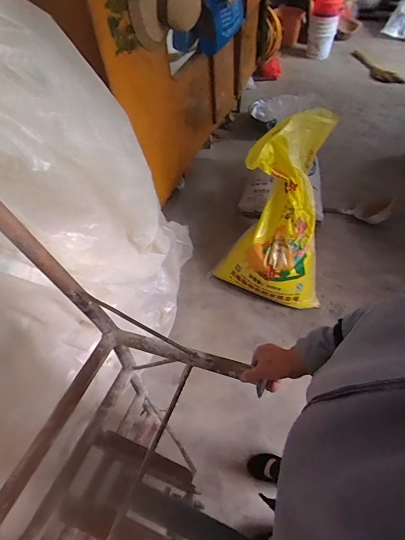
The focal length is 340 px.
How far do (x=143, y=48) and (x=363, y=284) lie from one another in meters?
1.384

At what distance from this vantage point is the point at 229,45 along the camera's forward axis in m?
1.982

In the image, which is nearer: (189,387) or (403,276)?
(189,387)

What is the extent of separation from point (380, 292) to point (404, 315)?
1524 millimetres

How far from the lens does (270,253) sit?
4.766 feet

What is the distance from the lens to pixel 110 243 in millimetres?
1173

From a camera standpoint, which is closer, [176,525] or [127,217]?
[176,525]

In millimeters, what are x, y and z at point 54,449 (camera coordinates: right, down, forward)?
(-524, 636, 1211)

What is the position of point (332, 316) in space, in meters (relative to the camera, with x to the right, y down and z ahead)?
(0.596, 0.213, 1.571)

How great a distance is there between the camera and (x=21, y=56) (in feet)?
2.544

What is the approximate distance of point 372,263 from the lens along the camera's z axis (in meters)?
1.707

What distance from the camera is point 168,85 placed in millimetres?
1628

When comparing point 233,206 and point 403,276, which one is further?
point 233,206

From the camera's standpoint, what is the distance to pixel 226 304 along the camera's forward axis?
5.490 feet

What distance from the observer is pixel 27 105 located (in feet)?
2.593

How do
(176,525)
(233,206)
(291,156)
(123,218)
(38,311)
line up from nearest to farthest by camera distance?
(176,525)
(38,311)
(123,218)
(291,156)
(233,206)

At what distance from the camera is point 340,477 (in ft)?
0.765

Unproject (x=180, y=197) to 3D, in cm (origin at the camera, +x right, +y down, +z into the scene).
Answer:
(-13.2, -43.5, 205.1)

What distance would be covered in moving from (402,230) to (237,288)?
0.959 metres

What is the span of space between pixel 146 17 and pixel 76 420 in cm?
149.9

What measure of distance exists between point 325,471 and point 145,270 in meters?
1.201

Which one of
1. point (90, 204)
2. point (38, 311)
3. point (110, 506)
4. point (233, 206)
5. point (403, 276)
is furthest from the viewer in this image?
point (233, 206)

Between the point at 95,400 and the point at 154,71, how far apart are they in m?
1.334
